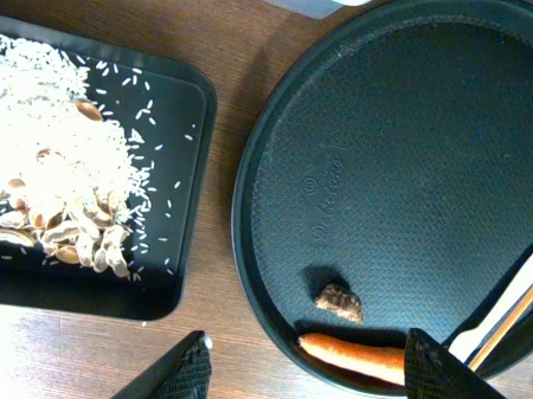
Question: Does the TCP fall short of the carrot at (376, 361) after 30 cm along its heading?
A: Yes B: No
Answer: B

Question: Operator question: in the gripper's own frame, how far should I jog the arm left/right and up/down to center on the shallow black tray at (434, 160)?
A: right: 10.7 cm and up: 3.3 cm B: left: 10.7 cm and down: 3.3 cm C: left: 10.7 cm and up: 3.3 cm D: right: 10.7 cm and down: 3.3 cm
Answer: D

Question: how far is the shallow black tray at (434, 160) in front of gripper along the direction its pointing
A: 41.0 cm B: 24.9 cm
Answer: B

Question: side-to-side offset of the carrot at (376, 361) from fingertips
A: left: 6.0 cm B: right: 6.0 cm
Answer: B

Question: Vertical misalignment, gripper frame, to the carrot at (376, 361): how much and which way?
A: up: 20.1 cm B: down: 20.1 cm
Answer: B

